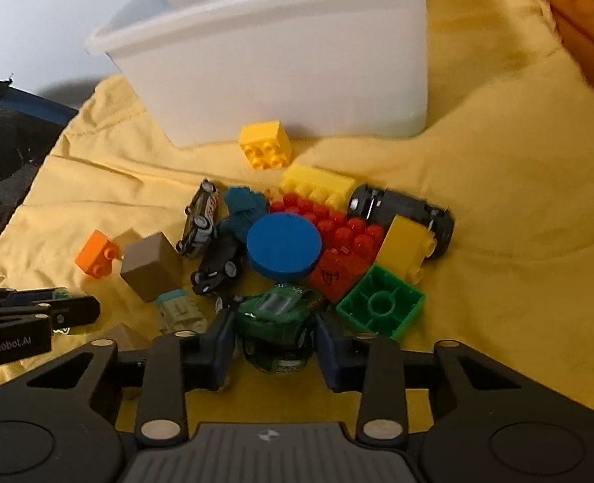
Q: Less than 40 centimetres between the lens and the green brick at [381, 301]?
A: yes
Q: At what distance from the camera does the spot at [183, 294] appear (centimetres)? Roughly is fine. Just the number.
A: 21
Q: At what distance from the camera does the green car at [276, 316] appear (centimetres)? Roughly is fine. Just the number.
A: 13
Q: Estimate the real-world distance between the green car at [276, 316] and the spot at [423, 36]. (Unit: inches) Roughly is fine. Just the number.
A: 8
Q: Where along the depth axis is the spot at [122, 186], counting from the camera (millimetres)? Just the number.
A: 328
